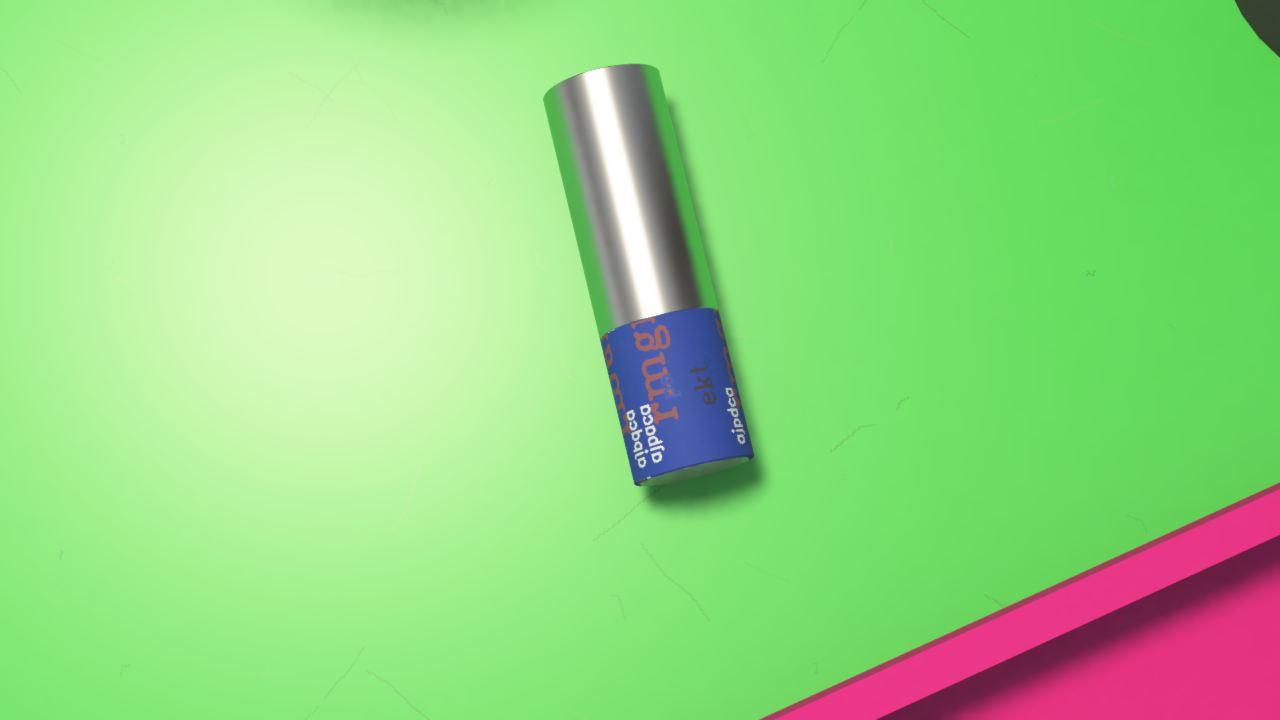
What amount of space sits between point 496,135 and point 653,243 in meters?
0.043

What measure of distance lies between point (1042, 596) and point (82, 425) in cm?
16.7

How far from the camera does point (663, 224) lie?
33.7 cm

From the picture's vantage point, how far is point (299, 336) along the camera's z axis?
1.161 ft

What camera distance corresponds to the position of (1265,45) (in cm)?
36.3

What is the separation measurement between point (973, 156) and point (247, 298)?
0.132 meters

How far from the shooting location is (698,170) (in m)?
0.359

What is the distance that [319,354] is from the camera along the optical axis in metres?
0.354

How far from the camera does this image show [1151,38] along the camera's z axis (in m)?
0.363

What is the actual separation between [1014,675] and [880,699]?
0.034m

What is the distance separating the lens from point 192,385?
13.88 inches

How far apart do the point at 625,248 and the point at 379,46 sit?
0.212 feet

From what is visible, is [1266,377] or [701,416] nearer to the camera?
[701,416]

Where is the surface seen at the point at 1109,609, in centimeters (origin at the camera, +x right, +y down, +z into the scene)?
(7.6, 4.0, 32.2)

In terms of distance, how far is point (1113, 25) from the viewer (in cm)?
36.3

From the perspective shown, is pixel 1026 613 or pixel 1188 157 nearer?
pixel 1026 613

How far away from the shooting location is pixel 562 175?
13.62 inches

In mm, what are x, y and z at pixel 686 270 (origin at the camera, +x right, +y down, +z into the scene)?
(8, -15, 337)

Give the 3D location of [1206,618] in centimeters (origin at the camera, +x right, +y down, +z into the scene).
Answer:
(9.7, 4.4, 34.4)
